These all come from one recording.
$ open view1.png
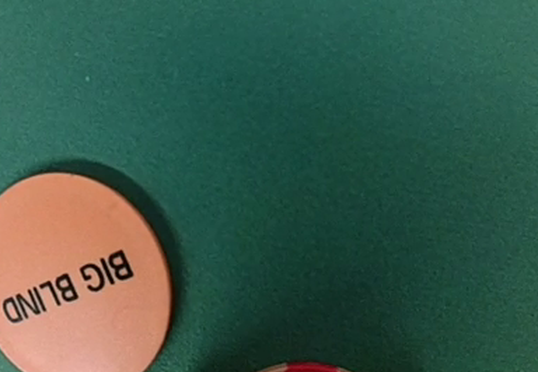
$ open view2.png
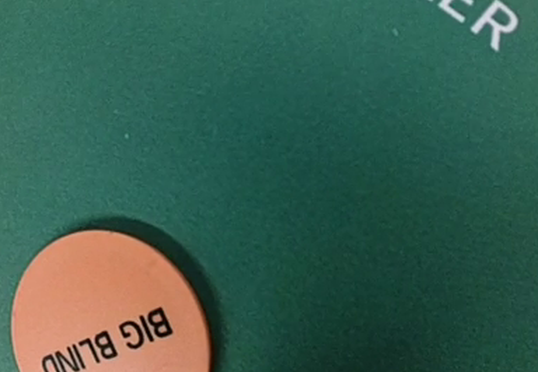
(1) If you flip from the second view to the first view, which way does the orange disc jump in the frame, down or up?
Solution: Up
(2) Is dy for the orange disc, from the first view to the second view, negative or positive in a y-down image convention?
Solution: Positive
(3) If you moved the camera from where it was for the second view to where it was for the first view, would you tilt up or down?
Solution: Down
